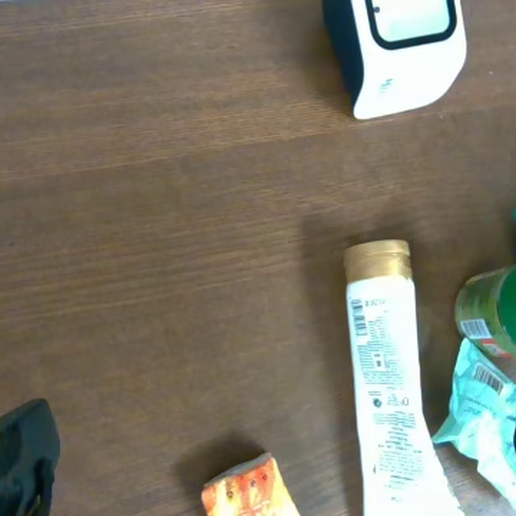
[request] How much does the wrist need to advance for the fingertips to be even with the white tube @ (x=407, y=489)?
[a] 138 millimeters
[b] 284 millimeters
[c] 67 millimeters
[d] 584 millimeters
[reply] [a] 138 millimeters
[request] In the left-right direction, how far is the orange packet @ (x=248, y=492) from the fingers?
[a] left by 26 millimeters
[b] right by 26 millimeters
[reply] [a] left by 26 millimeters
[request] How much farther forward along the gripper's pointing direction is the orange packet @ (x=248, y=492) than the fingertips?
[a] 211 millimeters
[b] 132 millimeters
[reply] [b] 132 millimeters
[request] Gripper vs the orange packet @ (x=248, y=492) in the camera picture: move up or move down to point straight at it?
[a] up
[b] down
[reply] [b] down
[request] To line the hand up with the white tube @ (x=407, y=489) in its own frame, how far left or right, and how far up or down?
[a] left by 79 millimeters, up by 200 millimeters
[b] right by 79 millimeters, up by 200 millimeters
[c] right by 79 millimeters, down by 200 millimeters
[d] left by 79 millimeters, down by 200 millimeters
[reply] [c] right by 79 millimeters, down by 200 millimeters
